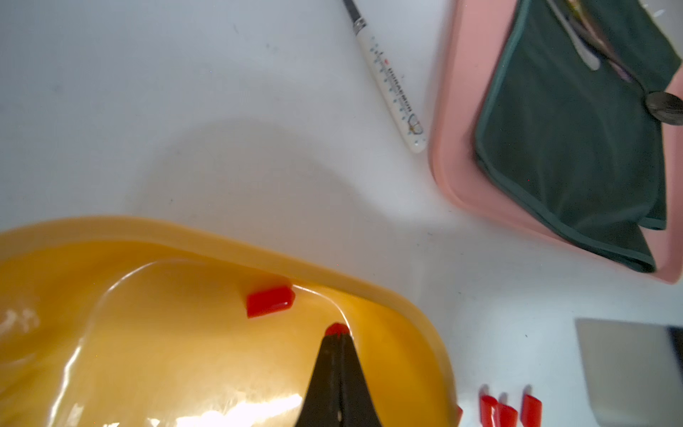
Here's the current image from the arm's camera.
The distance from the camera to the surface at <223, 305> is 0.121 m.
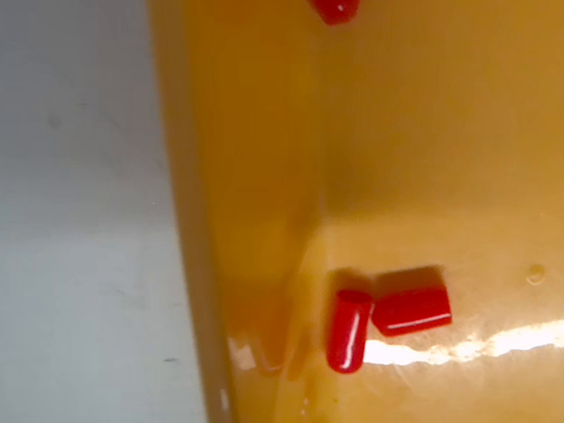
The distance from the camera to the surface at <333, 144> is 0.140 m.
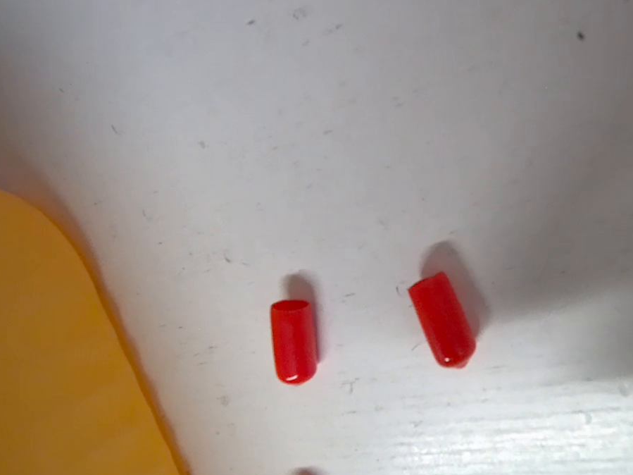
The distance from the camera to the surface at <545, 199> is 0.106 m.
